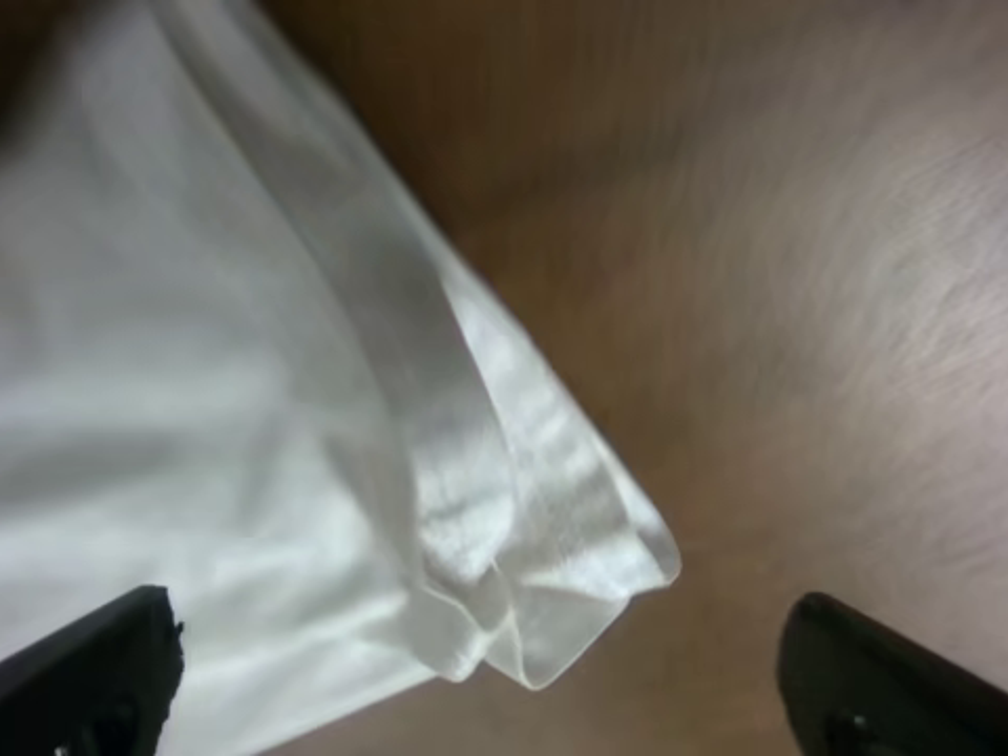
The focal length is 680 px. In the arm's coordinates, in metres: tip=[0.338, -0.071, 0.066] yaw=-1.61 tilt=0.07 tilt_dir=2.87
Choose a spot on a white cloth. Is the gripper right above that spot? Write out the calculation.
White cloth: pixel (179, 379)
Going straight down, the gripper lands at: (485, 376)
Gap right in the picture ~ -0.072 m
Gap up in the picture ~ -0.002 m
Picture right, in the arm's axes = (cos(yaw), sin(yaw)) = (cos(-1.61), sin(-1.61)) = (-0.039, -0.999)
Picture up, in the arm's axes = (-sin(yaw), cos(yaw)) = (0.999, -0.039)
Move = gap right * picture right + gap up * picture up = -0.072 * (-0.039, -0.999) + (-0.002) * (0.999, -0.039) = (0.001, 0.072) m
Target = tip + move = (0.338, -0.071) + (0.001, 0.072) = (0.339, 0.001) m
Distance to move = sqrt(0.001**2 + 0.072**2) = 0.072 m
Lined up (within 0.02 m)? 0.072 >= 0.02, so no
